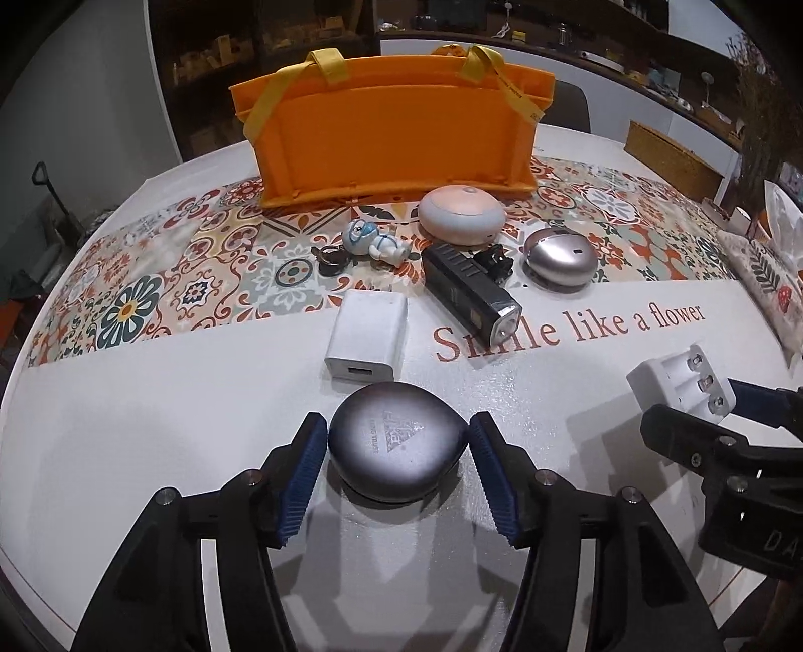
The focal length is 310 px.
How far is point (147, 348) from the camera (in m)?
0.185
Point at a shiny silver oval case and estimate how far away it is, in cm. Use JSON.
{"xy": [561, 257], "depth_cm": 18.8}
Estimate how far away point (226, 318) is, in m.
0.198
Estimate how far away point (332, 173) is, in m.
0.262
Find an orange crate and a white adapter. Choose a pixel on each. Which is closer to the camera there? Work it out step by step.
Orange crate: pixel (402, 125), depth ≈ 22.4 cm
White adapter: pixel (366, 342), depth ≈ 15.4 cm
Compare the depths: 15.4 < 22.4
Answer: white adapter
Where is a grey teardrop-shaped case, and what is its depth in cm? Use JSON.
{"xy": [394, 438], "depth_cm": 11.7}
